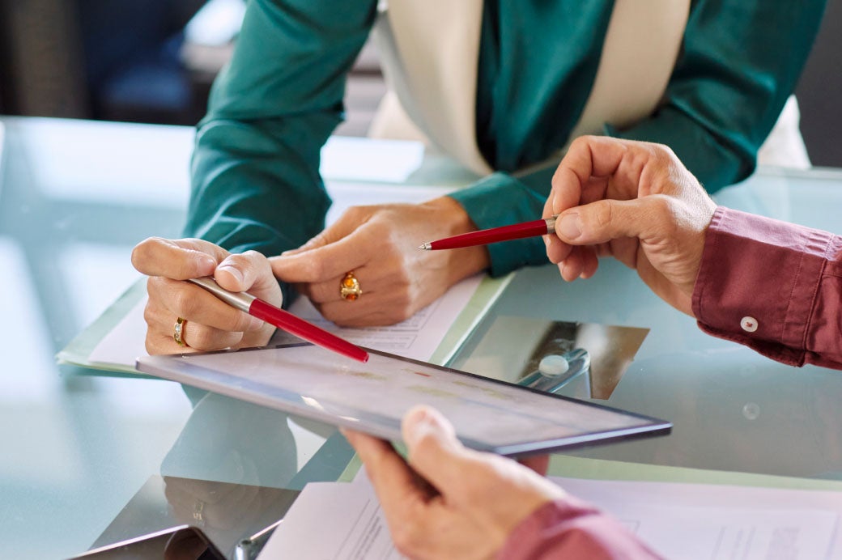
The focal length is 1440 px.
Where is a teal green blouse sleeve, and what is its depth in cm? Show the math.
Location: (508, 210)
Edge pixels: (505, 173), (512, 269)
Size in pixels = √((512 − 505)² + (269 − 173)²) = 96 px
Physical size ≈ 7.5 cm
Depth = focal length × physical size / size in pixels = 1440 × 7.5 / 96 = 112.5 cm
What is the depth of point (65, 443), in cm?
91.9
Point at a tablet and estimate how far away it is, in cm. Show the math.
Location: (398, 394)
Edge pixels: (138, 360), (668, 432)
Size in pixels = √((668 − 138)² + (432 − 360)²) = 535 px
Physical size ≈ 30.0 cm
Depth = focal length × physical size / size in pixels = 1440 × 30.0 / 535 = 80.7 cm
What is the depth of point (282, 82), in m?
1.21
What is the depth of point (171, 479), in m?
0.88
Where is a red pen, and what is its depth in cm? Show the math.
Location: (282, 320)
Edge pixels: (189, 277), (366, 358)
Size in pixels = √((366 − 189)² + (358 − 277)²) = 195 px
Physical size ≈ 12.0 cm
Depth = focal length × physical size / size in pixels = 1440 × 12.0 / 195 = 88.6 cm
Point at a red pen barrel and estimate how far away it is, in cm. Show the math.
Location: (492, 235)
Edge pixels: (429, 246), (547, 225)
Size in pixels = √((547 − 429)² + (246 − 225)²) = 120 px
Physical size ≈ 7.9 cm
Depth = focal length × physical size / size in pixels = 1440 × 7.9 / 120 = 94.8 cm
